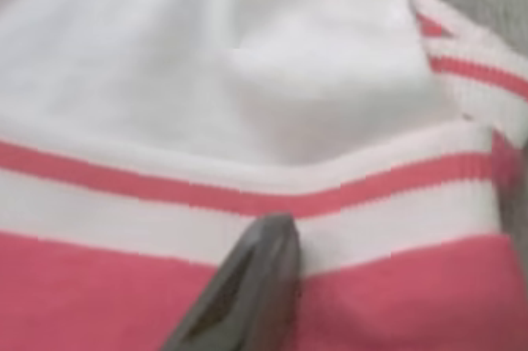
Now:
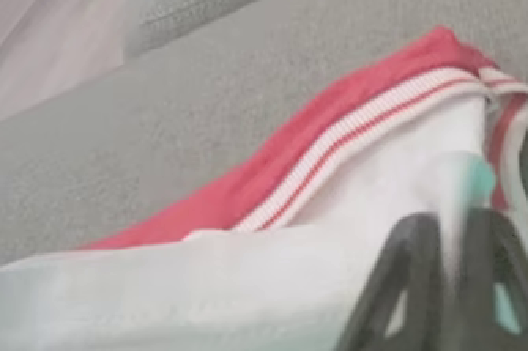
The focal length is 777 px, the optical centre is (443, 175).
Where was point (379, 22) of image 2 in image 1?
out of view
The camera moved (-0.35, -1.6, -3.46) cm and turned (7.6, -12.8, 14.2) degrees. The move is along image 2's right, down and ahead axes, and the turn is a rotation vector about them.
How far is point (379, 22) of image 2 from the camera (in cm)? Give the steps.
Same point in image 1: out of view, so can't triangulate
Depth ~ 26.8 cm
